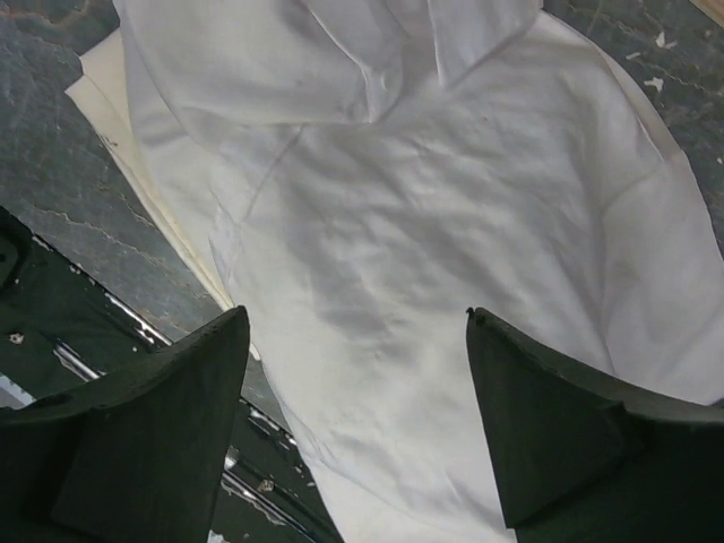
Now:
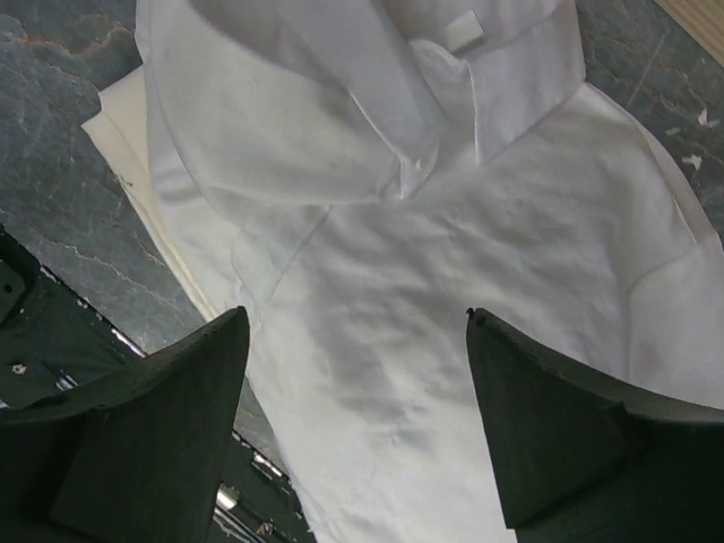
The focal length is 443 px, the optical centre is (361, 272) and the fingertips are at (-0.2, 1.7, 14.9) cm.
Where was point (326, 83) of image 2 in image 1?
[286, 0]
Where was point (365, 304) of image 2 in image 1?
[341, 221]
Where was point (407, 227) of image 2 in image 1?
[378, 149]
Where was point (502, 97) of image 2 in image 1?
[460, 16]
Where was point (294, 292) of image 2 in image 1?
[270, 209]
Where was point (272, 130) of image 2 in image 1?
[238, 48]
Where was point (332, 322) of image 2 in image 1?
[309, 238]
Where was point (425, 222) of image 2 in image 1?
[395, 144]
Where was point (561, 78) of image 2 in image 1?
[519, 3]
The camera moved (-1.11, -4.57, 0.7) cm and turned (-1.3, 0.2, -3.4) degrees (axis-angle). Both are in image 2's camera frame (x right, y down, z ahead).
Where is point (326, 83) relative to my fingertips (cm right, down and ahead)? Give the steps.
Match in image 1: (286, 0)
Lens distortion: small
Without the rotation = (286, 0) rotated by (1.3, -0.2, 3.4) degrees = (300, -18)
Parallax in y = -18 - 83 = -101 px
Pixels from centre = -18 - 272 = -290 px
Depth = (focal length * move down - pixels from centre * move ahead) / parallax = (443 * (-4.57) - (-290) * 0.7) / (-101) = (-2024.51 - (-203)) / (-101) = -1821.51 / (-101) = 18.0 cm
Right of the camera = (x - centre x) * depth / focal length = (326 - 361) * 18.0 / 443 = -1.4 cm
Down from the camera = (y - centre y) * depth / focal length = (83 - 272) * 18.0 / 443 = -7.7 cm
Offset = (right, down, depth) - fingertips = (-1.4, -7.7, 18.0) - (-0.2, 1.7, 14.9) = (-1.2, -9.4, 3.1) cm
Would closing now pinch that exact spot? no
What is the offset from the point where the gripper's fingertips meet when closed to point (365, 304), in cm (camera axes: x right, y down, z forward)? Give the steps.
Match in image 1: (341, 221)
Lens distortion: small
Without the rotation = (341, 221) rotated by (1.3, -0.2, 3.4) degrees = (343, 210)
Parallax in y = 210 - 304 = -94 px
Pixels from centre = 210 - 272 = -62 px
Depth = (focal length * move down - pixels from centre * move ahead) / parallax = (443 * (-4.57) - (-62) * 0.7) / (-94) = (-2024.51 - (-43.4)) / (-94) = -1981.11 / (-94) = 21.1 cm
Right of the camera = (x - centre x) * depth / focal length = (365 - 361) * 21.1 / 443 = 0.2 cm
Down from the camera = (y - centre y) * depth / focal length = (304 - 272) * 21.1 / 443 = 1.5 cm
Offset = (right, down, depth) - fingertips = (0.2, 1.5, 21.1) - (-0.2, 1.7, 14.9) = (0.4, -0.2, 6.2) cm
Would closing now pinch that exact spot? no
